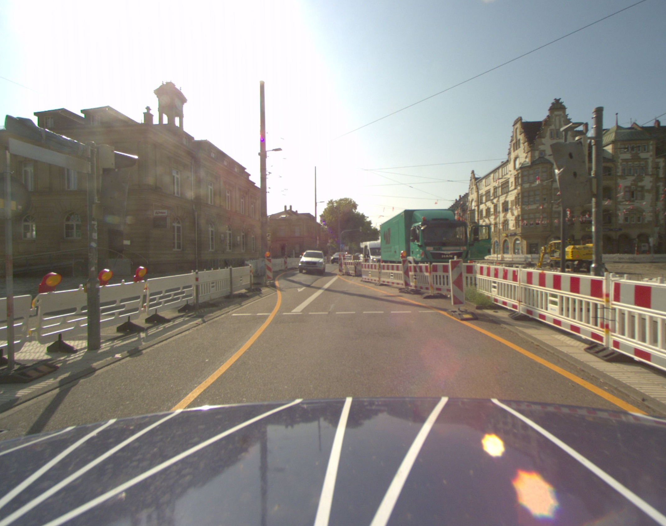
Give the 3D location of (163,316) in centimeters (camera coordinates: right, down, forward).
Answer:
(-411, 131, 718)

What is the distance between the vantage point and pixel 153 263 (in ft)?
67.9

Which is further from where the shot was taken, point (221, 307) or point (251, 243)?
point (251, 243)

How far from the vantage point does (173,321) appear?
762 cm

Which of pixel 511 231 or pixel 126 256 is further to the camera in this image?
pixel 511 231

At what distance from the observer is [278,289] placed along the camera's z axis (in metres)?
13.4

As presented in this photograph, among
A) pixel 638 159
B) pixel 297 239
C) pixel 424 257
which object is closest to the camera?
pixel 424 257

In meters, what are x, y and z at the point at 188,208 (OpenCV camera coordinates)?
(-12.10, -4.59, 24.46)

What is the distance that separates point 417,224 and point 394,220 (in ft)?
8.83

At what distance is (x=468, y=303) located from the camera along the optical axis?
7732mm

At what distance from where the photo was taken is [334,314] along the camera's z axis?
25.6 feet

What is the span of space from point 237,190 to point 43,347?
29.4 metres

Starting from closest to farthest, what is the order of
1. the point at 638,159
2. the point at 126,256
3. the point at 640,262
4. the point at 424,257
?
the point at 424,257, the point at 126,256, the point at 640,262, the point at 638,159

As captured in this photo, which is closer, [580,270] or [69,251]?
[69,251]

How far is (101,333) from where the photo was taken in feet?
18.7

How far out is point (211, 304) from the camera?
32.2 ft

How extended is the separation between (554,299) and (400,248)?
9.78 m

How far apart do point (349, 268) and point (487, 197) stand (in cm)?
5383

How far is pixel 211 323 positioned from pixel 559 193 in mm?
7653

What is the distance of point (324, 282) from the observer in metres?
16.9

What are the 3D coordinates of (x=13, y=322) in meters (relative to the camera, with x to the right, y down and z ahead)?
(-4.56, 0.85, 4.37)

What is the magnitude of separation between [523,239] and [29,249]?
59.1 metres

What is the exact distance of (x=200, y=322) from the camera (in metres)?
7.40
